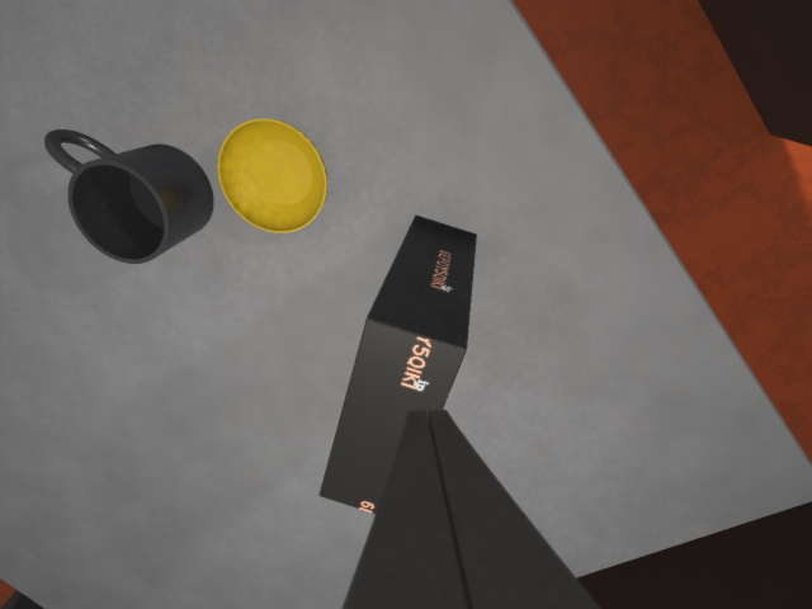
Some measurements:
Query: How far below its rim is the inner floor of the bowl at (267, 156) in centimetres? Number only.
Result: 1.9
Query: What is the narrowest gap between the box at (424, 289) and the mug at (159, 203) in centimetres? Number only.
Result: 16.5
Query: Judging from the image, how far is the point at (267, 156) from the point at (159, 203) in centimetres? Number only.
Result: 8.7
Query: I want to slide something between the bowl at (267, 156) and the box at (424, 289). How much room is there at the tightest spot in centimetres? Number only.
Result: 6.8
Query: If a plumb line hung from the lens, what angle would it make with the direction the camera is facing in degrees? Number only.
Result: 29
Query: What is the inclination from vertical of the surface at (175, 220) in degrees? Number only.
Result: 0
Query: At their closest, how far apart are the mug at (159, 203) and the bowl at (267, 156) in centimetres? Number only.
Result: 2.2
